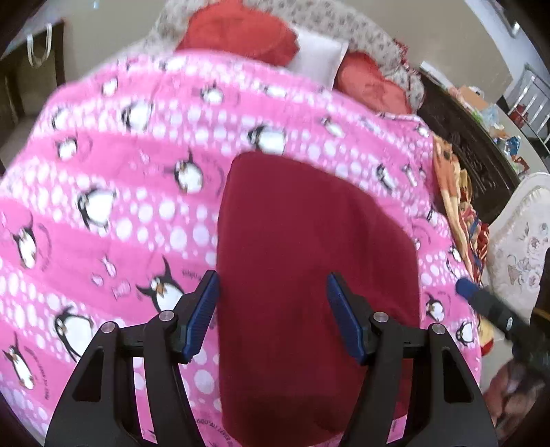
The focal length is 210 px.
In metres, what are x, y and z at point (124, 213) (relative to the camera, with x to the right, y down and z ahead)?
(-0.154, -0.012, 0.182)

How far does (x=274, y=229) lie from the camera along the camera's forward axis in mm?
153

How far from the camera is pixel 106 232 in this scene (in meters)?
0.17

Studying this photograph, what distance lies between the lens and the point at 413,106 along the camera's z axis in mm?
811

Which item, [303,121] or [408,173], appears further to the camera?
[408,173]

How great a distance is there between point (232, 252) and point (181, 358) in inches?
3.49

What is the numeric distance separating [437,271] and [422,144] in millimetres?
360

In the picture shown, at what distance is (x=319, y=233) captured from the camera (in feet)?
0.52

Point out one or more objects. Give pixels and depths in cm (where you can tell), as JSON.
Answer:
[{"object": "white embossed panel", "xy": [519, 240]}, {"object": "orange cartoon cloth", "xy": [453, 192], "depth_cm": 39.0}, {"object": "dark red garment", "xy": [309, 268], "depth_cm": 14.2}, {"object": "pink penguin-print blanket", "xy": [120, 192], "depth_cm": 18.8}, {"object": "white pillow", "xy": [320, 55], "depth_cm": 57.2}]

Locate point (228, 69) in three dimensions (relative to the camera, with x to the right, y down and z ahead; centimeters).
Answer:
(-7.8, -27.4, 29.5)

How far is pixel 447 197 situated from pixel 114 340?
0.60m

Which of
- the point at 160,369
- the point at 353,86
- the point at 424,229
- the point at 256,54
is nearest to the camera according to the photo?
the point at 160,369

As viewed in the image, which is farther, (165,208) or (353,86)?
(353,86)

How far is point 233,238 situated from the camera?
149 mm

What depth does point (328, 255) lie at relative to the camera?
151mm

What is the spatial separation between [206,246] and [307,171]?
0.387 ft

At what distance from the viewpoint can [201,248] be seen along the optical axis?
19.4cm

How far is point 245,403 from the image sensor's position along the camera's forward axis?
0.09 m
